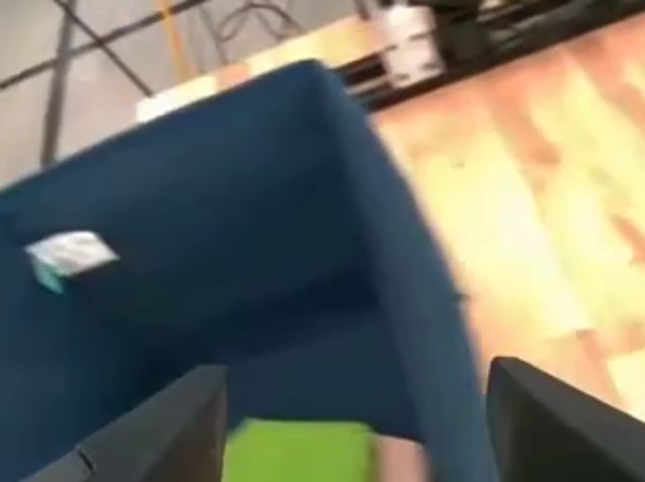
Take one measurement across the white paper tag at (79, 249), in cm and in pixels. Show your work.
Physical size ~ 5.2 cm
Edges: (40, 262), (104, 241)
Size in the image = sqrt((104 - 40)**2 + (262 - 241)**2) = 67 px
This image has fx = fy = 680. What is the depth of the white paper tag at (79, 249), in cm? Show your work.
Distance from the camera = focal length * physical size / size in the image = 680 * 5.2 / 67 = 52.8 cm
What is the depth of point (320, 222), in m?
0.53
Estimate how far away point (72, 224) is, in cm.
49.5
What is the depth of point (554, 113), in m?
0.69
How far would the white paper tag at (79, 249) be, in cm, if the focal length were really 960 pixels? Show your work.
Distance from the camera = focal length * physical size / size in the image = 960 * 5.2 / 67 = 74.5 cm
